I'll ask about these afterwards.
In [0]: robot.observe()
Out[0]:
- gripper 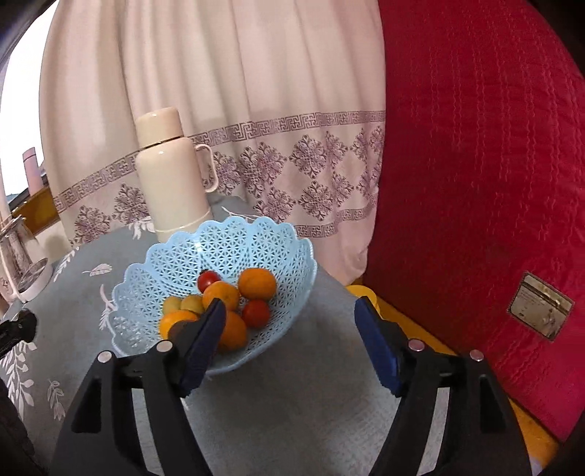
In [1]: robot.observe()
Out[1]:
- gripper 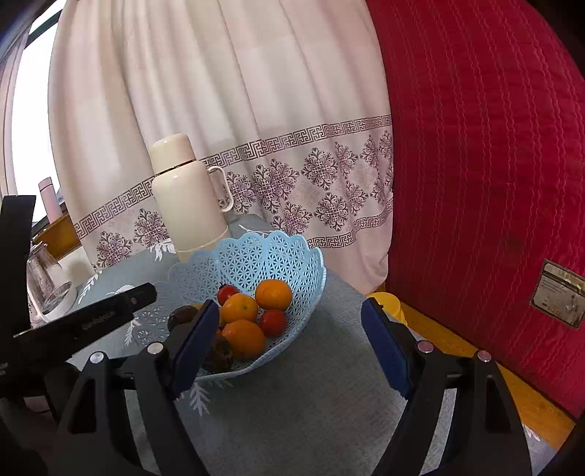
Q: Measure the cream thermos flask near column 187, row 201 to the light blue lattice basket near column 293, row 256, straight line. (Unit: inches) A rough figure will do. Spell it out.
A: Nine inches
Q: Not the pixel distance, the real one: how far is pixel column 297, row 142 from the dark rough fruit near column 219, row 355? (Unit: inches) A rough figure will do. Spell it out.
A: Twenty-seven inches
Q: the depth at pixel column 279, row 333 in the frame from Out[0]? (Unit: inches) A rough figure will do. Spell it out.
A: Five inches
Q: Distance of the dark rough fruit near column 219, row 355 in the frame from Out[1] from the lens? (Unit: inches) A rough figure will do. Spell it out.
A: Six inches
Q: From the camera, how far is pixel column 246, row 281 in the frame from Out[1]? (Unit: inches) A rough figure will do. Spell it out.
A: Twelve inches
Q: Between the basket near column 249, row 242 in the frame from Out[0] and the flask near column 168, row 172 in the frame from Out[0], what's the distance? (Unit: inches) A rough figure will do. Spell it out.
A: Eight inches
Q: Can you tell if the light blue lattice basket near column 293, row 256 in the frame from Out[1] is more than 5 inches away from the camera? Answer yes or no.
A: Yes
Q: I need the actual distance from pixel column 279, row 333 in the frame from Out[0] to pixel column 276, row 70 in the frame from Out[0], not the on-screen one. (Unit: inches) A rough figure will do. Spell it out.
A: Twenty-nine inches
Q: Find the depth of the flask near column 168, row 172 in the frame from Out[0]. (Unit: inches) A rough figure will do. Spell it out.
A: Thirteen inches
